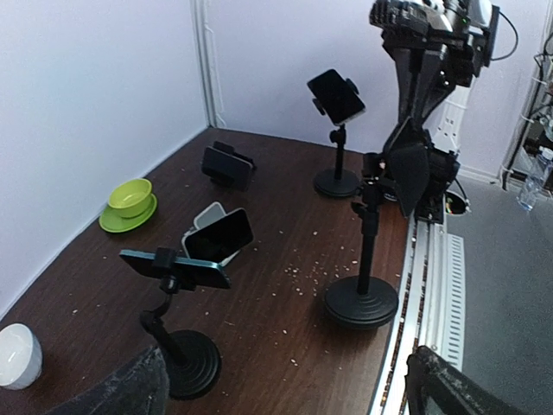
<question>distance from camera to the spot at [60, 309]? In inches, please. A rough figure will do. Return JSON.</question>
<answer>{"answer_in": 17}</answer>
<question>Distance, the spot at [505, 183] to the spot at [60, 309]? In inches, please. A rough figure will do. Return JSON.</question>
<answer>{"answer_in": 46}</answer>
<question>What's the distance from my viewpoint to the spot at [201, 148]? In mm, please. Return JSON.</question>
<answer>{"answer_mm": 874}</answer>
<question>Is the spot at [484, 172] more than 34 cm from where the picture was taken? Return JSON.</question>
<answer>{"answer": true}</answer>
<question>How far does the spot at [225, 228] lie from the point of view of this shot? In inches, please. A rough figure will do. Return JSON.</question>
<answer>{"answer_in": 20}</answer>
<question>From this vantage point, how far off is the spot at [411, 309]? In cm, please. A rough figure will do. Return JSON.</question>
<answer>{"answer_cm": 44}</answer>
